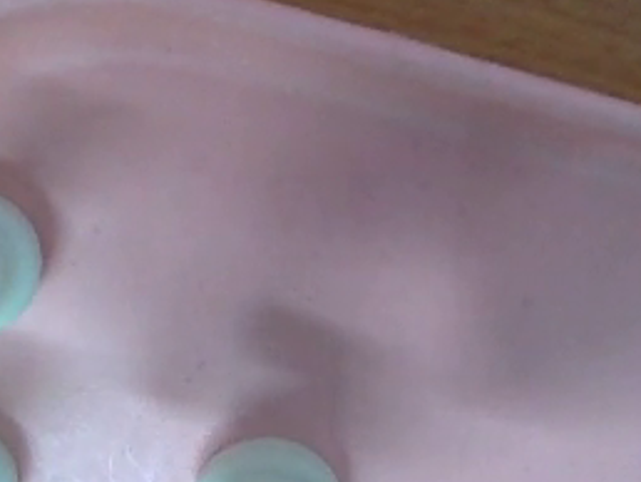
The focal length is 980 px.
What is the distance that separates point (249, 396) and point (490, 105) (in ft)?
0.14

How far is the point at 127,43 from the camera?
92mm

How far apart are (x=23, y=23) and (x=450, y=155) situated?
0.04 metres

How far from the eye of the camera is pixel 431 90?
0.09 metres

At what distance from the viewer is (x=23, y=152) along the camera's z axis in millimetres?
99

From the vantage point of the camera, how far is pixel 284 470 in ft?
0.36

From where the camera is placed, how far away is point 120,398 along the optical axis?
11.0 centimetres

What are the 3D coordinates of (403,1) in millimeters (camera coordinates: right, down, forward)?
(8, -24, 97)

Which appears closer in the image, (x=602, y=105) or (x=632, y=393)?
(x=602, y=105)

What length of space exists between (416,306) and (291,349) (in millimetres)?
14

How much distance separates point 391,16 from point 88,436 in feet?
0.19

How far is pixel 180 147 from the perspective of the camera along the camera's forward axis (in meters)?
0.10

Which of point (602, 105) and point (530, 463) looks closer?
point (602, 105)

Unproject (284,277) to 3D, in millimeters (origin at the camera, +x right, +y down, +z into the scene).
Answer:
(-4, 4, 105)

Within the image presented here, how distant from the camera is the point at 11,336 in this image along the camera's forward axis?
107mm

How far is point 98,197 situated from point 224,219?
0.01m

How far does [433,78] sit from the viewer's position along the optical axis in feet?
0.30

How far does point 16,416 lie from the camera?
11.0 centimetres

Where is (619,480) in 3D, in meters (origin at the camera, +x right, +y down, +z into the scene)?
(0.035, 0.028, 0.115)
